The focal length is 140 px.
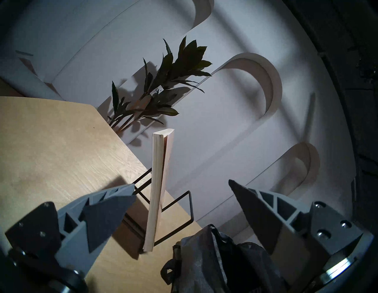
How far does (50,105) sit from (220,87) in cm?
165.8

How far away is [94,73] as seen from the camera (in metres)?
1.524

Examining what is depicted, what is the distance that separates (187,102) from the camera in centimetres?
168.3

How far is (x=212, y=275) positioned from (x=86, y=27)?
2184 mm

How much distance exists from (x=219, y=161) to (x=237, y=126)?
51.0 cm

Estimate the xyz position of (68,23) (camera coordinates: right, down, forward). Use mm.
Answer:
(-1370, -1424, 1208)

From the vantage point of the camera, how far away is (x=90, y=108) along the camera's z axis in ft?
1.647

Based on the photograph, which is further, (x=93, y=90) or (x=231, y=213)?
(x=231, y=213)

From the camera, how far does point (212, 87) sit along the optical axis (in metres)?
1.663

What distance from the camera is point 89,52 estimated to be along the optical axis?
1.471 meters

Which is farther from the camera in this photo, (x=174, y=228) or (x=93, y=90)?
(x=93, y=90)

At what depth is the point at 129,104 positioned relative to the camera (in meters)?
1.448

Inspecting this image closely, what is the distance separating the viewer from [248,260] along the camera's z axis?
14.80 inches

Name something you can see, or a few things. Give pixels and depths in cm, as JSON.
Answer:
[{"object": "bag", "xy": [203, 263], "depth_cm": 27.2}, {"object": "book", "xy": [156, 192], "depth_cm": 21.2}]

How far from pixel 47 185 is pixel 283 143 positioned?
2037 millimetres

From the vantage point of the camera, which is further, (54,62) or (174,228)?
(54,62)

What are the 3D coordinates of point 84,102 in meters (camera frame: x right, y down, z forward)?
(-1.213, -0.510, 1.583)

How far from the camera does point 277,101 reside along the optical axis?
1613 millimetres
